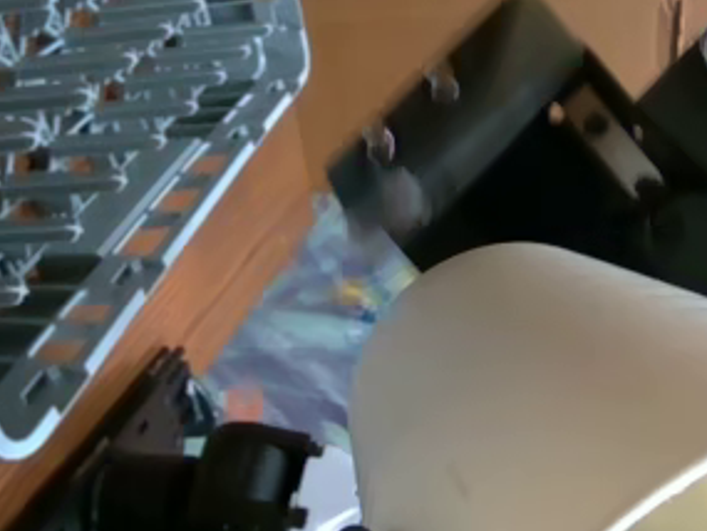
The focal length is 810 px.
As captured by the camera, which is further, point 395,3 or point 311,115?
point 311,115

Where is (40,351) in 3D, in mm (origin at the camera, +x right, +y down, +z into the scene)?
(-160, 44, 431)

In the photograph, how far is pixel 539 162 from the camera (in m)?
0.187

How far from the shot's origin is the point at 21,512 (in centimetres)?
51.1

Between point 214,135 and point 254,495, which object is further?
point 214,135

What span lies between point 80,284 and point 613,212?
362 mm

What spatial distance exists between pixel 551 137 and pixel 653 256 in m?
0.037

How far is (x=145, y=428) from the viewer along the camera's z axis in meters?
0.598

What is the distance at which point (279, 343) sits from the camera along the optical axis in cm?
111.7

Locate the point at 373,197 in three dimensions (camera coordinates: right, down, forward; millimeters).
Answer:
(5, -15, 182)

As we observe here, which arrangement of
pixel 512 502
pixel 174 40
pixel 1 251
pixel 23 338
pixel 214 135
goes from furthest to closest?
pixel 174 40
pixel 214 135
pixel 1 251
pixel 23 338
pixel 512 502

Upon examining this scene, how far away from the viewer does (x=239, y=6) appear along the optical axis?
72.1 cm

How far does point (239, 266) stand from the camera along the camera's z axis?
0.810 meters

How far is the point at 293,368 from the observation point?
1126mm

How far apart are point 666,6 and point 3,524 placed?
751mm

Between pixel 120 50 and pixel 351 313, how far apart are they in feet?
2.035

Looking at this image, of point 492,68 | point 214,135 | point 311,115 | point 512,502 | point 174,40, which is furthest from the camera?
point 311,115

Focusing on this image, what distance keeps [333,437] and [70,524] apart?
25.67 inches

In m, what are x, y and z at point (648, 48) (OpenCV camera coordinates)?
(0.315, -0.231, 0.835)

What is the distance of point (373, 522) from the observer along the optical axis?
98 millimetres

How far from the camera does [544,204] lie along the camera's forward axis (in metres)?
0.191

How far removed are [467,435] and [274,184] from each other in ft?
2.710
